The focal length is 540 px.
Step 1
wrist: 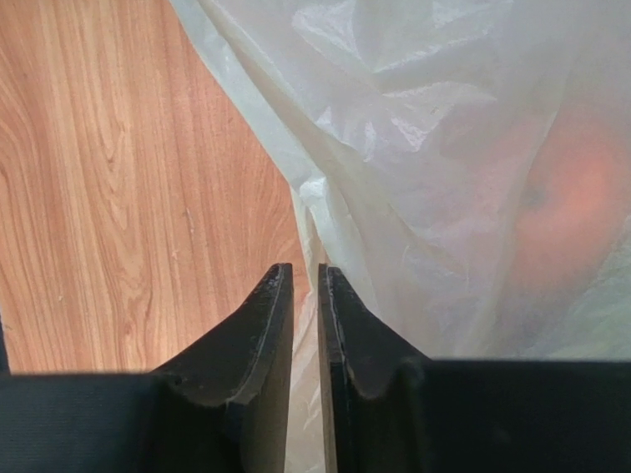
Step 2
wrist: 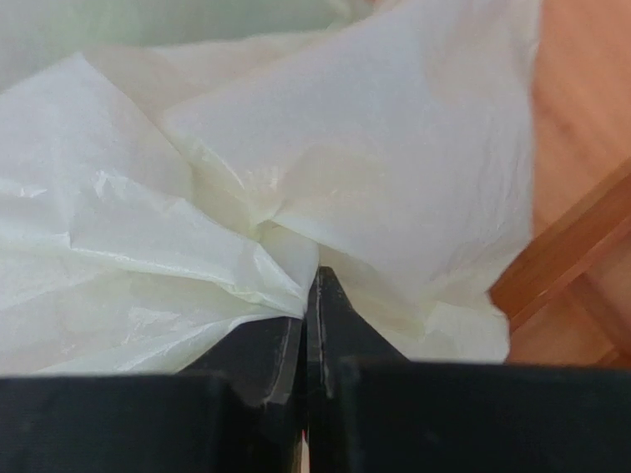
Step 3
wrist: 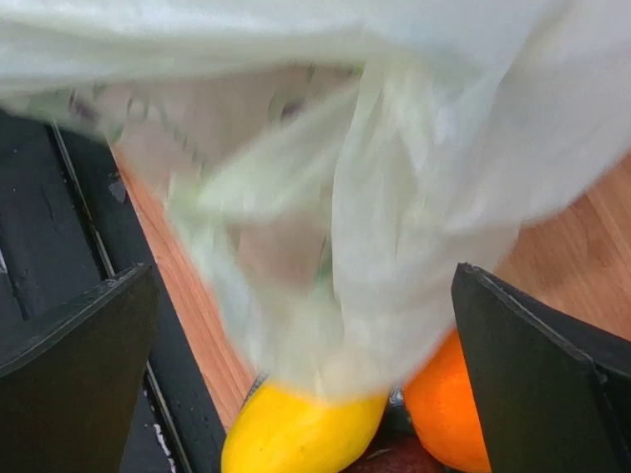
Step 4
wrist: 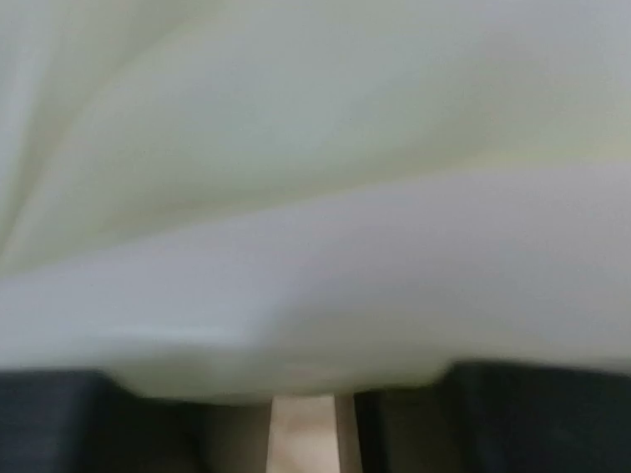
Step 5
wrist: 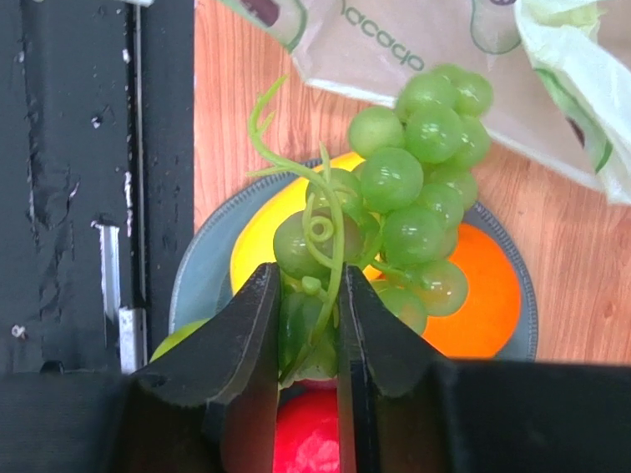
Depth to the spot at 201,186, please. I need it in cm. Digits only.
32.8
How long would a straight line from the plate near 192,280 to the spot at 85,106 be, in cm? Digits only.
12.3
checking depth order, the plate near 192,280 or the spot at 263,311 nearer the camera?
spot at 263,311
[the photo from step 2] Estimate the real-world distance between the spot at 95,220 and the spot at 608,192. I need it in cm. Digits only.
33.9
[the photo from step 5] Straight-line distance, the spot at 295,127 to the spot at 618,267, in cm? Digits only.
21.4
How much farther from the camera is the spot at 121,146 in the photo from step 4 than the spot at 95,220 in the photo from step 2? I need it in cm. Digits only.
2.5
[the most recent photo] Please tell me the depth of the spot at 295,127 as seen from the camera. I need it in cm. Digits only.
31.6
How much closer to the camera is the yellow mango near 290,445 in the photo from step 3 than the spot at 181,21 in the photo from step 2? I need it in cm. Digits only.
5.2
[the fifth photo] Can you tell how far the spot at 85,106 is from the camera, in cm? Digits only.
31.6
